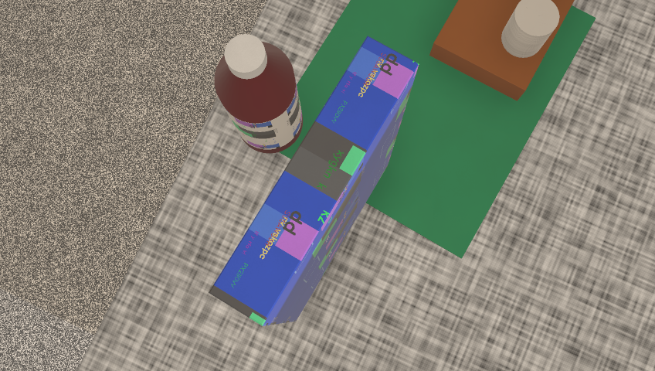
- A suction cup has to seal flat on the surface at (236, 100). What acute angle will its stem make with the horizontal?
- 30 degrees
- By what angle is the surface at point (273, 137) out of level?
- 90 degrees
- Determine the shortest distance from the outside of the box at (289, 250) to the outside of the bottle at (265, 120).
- 2.2 inches
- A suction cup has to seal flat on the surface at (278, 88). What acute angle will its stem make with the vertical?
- 60 degrees
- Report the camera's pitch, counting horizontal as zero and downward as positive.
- 78 degrees
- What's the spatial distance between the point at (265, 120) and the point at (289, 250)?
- 7.8 inches
